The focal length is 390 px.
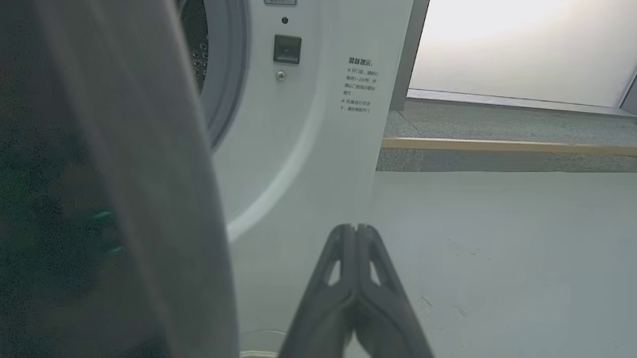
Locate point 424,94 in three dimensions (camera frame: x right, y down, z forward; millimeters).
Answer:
(396, -318, 1455)

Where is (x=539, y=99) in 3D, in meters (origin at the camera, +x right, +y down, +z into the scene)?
(0.903, -0.327, 1.526)

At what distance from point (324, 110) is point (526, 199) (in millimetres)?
1035

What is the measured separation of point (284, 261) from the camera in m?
0.433

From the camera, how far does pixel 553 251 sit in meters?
0.942

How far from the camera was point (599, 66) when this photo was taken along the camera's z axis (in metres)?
1.476

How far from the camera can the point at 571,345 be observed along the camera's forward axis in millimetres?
687

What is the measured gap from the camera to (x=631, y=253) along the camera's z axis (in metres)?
0.960

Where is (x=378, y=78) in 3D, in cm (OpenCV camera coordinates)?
(5.2, -8.7, 34.0)

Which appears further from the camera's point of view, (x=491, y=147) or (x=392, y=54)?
(x=491, y=147)

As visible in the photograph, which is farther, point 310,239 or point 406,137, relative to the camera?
point 406,137

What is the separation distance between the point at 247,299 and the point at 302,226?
0.378 ft

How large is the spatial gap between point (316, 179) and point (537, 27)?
1.399 meters

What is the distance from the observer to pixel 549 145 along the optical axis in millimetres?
1262

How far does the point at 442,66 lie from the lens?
143.4 cm

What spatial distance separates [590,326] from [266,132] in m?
0.790

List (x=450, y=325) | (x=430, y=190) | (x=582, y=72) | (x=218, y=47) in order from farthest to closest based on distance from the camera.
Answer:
(x=582, y=72), (x=430, y=190), (x=450, y=325), (x=218, y=47)

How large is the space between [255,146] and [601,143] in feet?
4.751

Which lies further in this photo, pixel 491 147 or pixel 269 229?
pixel 491 147

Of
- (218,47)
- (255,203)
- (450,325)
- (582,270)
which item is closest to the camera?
(218,47)

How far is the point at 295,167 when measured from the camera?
376 mm

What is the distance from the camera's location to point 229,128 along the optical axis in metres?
0.361

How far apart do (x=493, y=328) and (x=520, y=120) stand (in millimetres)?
966
